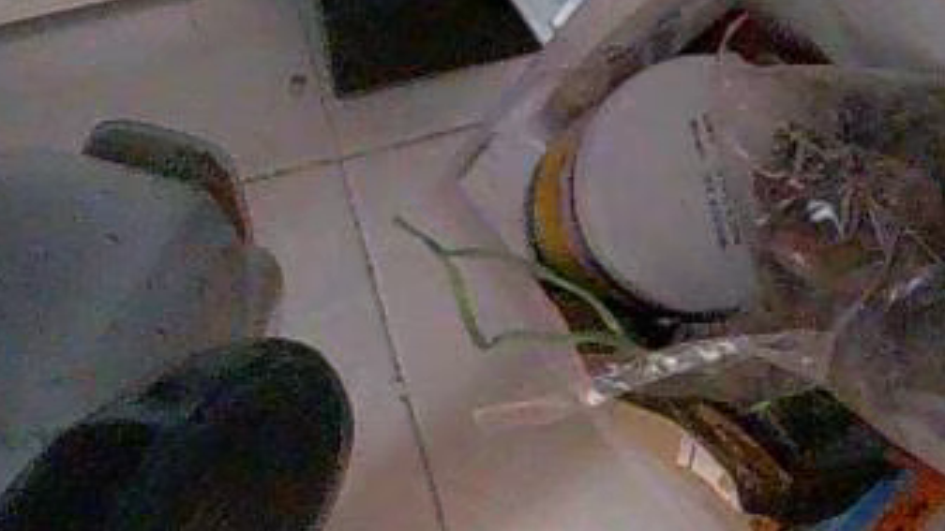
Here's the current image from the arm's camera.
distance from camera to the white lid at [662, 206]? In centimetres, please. Roughly 35.5 centimetres from the viewpoint.
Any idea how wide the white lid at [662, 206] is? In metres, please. I'd put it at 0.056 metres.
